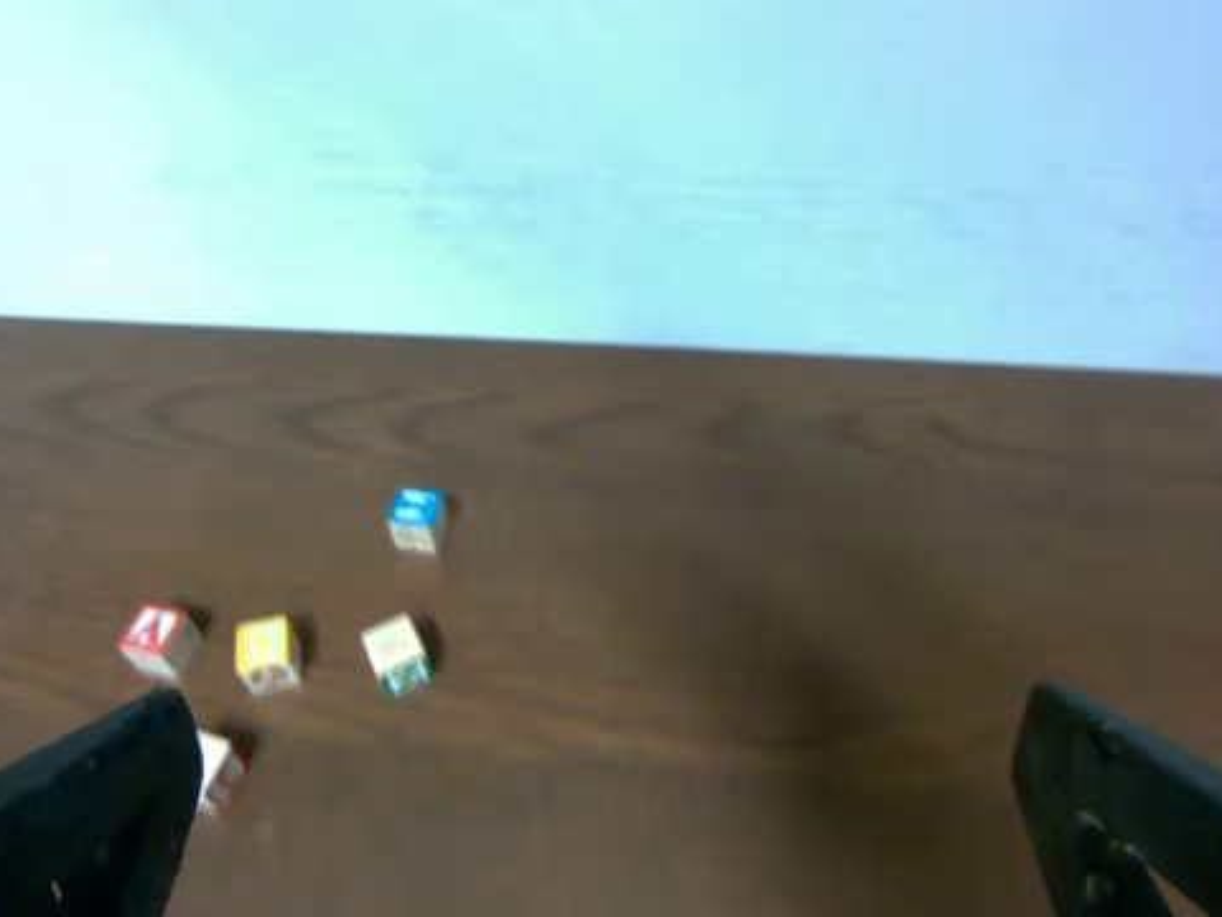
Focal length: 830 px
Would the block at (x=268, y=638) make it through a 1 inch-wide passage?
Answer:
nope
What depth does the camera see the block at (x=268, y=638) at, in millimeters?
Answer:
491 millimeters.
